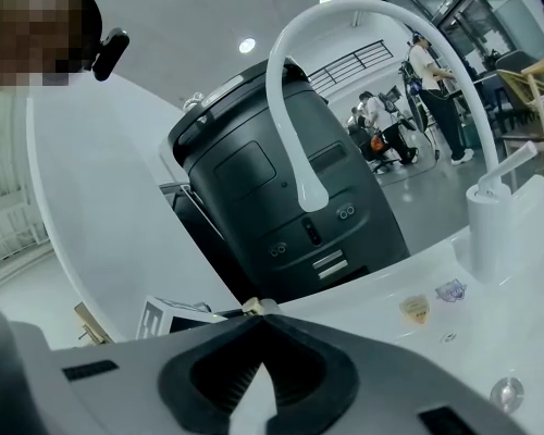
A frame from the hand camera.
closer to camera: pixel <309, 143> or pixel <143, 287>?
Answer: pixel <143, 287>
Pixel <376, 171> vs pixel <172, 256>: how much deeper into the scene is the first in mm?
Answer: 2533
Distance from camera: which is greater, pixel <335, 129> or pixel <358, 299>?
Answer: pixel <335, 129>
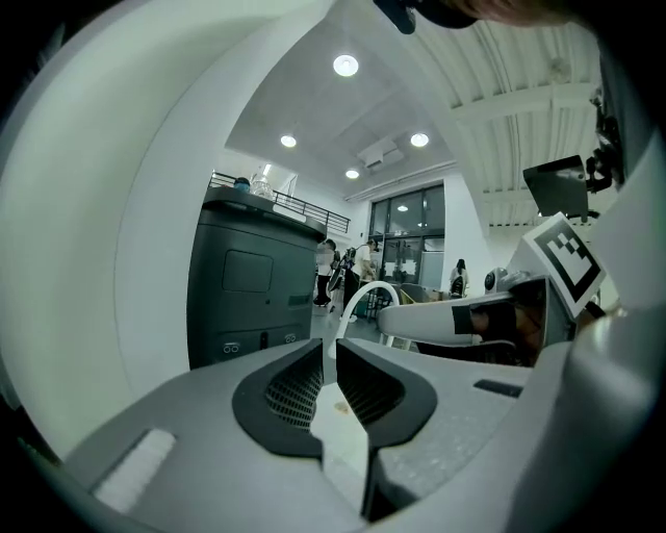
closer to camera: pixel <191, 257> or pixel <364, 236>?
Answer: pixel <191, 257>
Pixel <425, 210> vs pixel <273, 260>: how much deeper into the scene is the first in mm?
Answer: 4056
Distance from camera: which is greater, pixel <427, 242> or pixel <478, 246>?
Answer: pixel <427, 242>
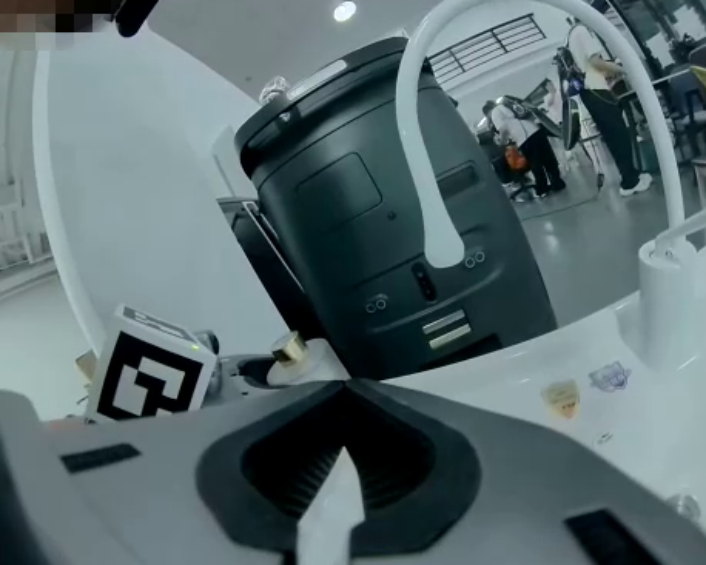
closer to camera: pixel <264, 188> or pixel <341, 133>?
Answer: pixel <341, 133>
Distance from camera: which is greater, pixel <326, 316> or pixel <350, 196>?
Answer: pixel <326, 316>
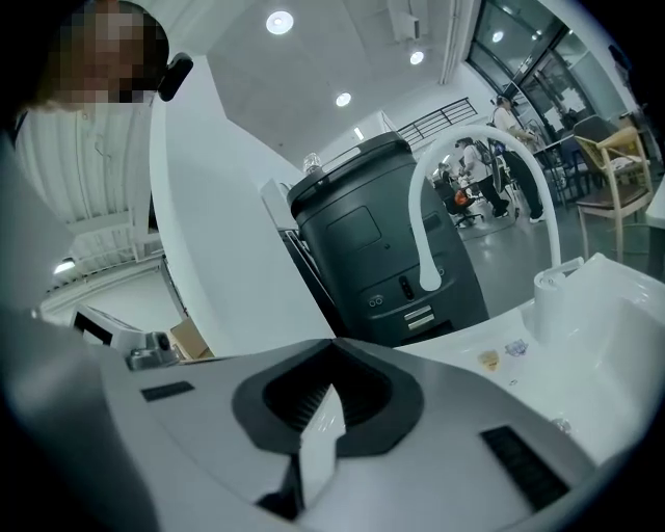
closer to camera: pixel <375, 317> or pixel <255, 298>?
Answer: pixel <255, 298>
Distance from camera: which is greater, pixel <269, 360> or pixel <464, 282>?
Answer: pixel <464, 282>
